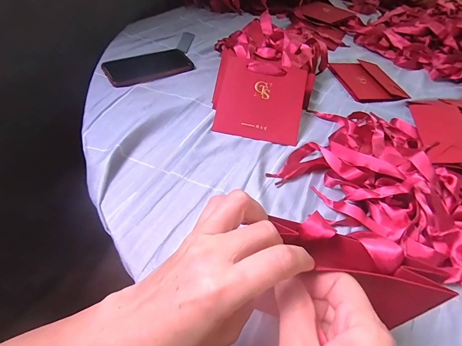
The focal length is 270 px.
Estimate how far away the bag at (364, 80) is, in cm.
58.5
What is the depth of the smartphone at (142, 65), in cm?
52.6
